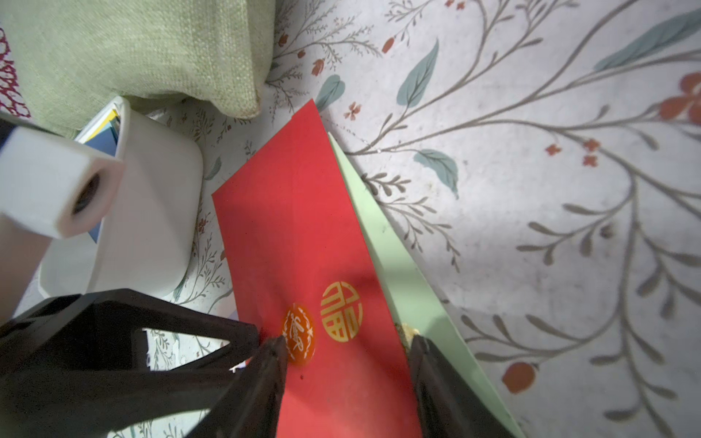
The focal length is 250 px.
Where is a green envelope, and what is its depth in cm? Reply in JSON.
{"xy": [417, 309], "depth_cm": 10.5}
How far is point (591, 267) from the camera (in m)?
0.078
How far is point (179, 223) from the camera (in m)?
0.204
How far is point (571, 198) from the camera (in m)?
0.083
